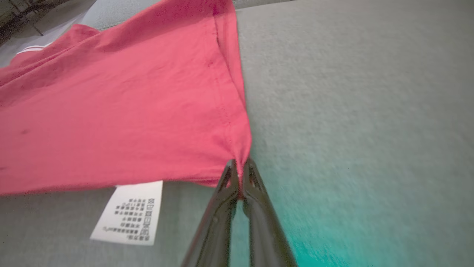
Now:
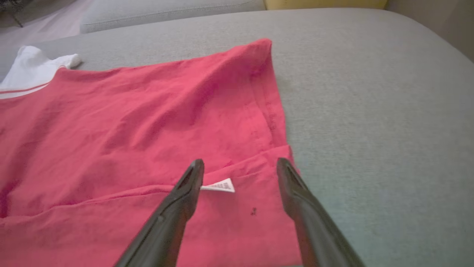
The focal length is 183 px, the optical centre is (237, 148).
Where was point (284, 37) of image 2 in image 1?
[331, 39]
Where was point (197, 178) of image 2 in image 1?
on the gripper
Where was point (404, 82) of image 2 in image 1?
out of view
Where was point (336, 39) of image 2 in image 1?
[415, 40]
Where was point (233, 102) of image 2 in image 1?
hidden
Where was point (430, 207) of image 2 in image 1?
out of view
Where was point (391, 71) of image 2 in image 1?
out of view
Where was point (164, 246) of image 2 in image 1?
on the gripper
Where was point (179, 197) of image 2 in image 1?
on the gripper
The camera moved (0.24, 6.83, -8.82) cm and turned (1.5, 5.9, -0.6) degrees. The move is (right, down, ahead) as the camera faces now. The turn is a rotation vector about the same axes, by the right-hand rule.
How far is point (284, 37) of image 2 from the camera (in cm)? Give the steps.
Match in image 1: (331, 39)
Lens distortion: small
Without the rotation = (331, 39) rotated by (-1.5, -5.9, 0.6) degrees = (308, 51)
Disparity in x = 308 - 284 = 24 px
Pixels from centre = 308 - 237 = 71 px
Depth = (focal length * move right - pixels from centre * move ahead) / disparity = (183 * 0.24 - 71 * (-8.82)) / 24 = (43.92 - (-626.22)) / 24 = 670.14 / 24 = 27.9 cm
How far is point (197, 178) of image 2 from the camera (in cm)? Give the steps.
Match in image 1: it moves with the camera, so can't triangulate
Depth by eye ~ 9.3 cm
